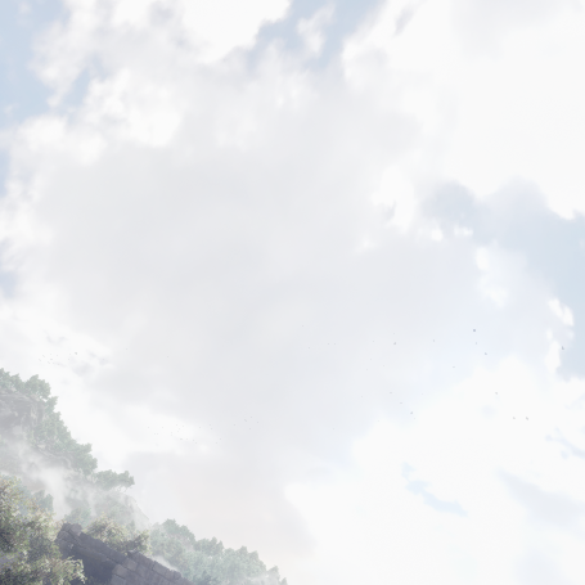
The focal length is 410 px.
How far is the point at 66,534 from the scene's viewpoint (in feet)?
71.7

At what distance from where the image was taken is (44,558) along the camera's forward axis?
11112mm

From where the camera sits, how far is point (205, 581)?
143ft

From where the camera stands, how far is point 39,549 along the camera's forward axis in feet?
77.3

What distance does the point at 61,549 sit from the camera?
2100 centimetres
